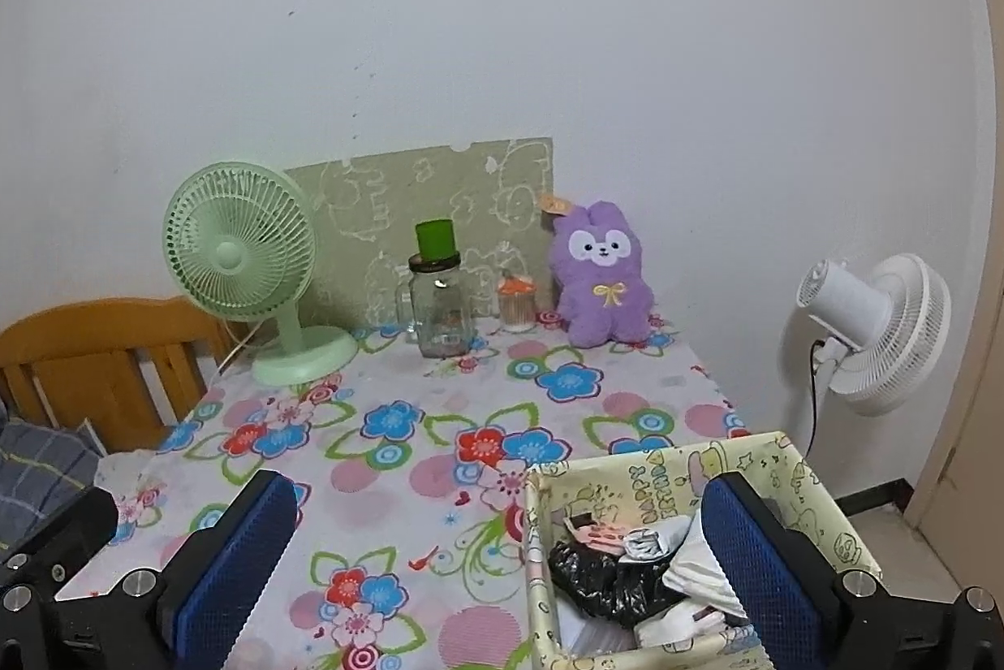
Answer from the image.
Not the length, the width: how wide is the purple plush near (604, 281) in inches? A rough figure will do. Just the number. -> 5
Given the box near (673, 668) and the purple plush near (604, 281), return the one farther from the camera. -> purple plush
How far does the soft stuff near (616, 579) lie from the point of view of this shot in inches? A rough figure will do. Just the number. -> 11
